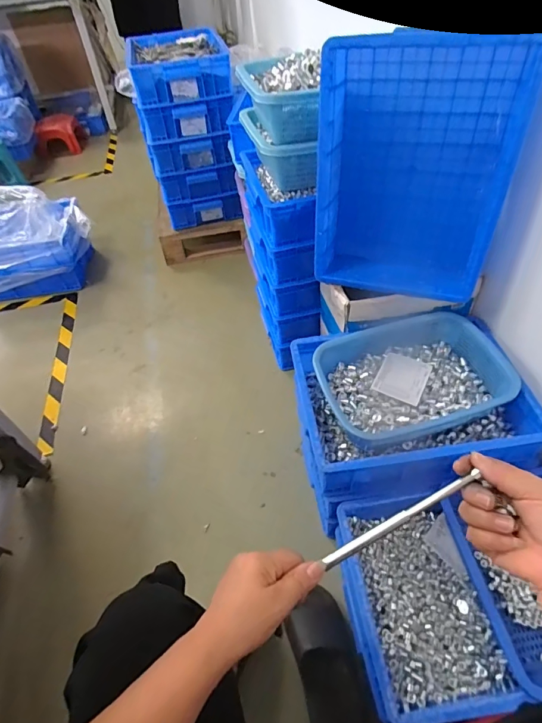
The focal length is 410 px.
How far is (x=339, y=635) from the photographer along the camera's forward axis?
0.723 meters

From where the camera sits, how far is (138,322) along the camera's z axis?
1466mm

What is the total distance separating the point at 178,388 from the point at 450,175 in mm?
862

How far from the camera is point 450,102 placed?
0.701 meters

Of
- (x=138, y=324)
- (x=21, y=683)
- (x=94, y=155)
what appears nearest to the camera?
(x=21, y=683)

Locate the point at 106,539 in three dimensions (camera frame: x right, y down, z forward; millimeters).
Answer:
(-374, 405, 933)

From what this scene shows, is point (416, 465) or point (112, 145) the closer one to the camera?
point (416, 465)

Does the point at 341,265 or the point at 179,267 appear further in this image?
the point at 179,267

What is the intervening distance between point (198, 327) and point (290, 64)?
0.732 m

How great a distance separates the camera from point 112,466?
1.070 meters

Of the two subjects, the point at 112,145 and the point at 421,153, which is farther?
the point at 112,145

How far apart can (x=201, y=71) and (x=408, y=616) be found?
1.486m

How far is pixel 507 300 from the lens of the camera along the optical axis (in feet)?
2.626

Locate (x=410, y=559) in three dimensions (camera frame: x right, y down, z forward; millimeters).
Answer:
(246, 351, 728)

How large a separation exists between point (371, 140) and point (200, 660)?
2.723 ft

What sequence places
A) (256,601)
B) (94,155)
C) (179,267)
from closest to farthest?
(256,601)
(179,267)
(94,155)

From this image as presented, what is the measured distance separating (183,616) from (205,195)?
141.9cm

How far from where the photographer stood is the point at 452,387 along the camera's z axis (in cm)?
80.3

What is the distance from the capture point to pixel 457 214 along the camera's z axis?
780mm

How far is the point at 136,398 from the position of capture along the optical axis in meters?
1.204

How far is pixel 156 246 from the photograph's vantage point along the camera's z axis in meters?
1.583

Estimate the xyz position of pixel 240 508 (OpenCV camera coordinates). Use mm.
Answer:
(-71, 350, 974)

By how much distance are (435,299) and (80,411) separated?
0.981 meters
